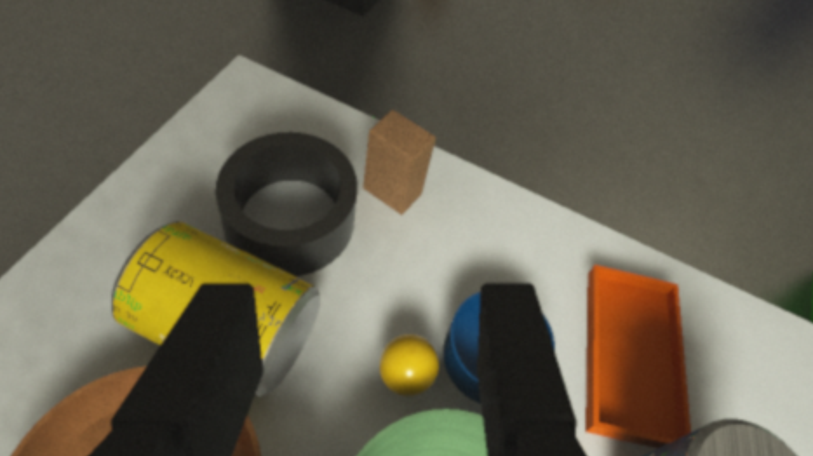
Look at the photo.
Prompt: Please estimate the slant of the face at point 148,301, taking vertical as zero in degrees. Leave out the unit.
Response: 46

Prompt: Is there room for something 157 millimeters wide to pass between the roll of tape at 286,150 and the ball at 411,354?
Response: No

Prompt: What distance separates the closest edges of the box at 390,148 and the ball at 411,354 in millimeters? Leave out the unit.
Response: 110

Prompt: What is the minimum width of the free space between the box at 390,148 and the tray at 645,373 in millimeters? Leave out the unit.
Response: 151

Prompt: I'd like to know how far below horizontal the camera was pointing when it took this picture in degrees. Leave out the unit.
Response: 58

